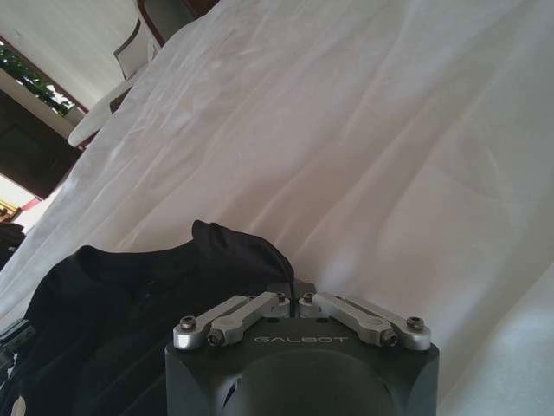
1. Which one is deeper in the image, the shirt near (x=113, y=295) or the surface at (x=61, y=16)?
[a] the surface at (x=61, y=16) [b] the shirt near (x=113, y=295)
[a] the surface at (x=61, y=16)
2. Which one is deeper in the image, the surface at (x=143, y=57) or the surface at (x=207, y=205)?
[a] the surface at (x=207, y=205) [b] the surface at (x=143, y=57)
[b] the surface at (x=143, y=57)
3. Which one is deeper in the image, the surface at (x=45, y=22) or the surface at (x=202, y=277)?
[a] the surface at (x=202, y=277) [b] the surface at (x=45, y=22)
[b] the surface at (x=45, y=22)
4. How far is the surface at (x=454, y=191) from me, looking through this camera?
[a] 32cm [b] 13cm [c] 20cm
[c] 20cm
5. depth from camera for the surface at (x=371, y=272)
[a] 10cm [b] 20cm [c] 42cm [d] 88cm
[b] 20cm
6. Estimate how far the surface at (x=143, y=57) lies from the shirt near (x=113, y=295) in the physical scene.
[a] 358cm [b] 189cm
[a] 358cm
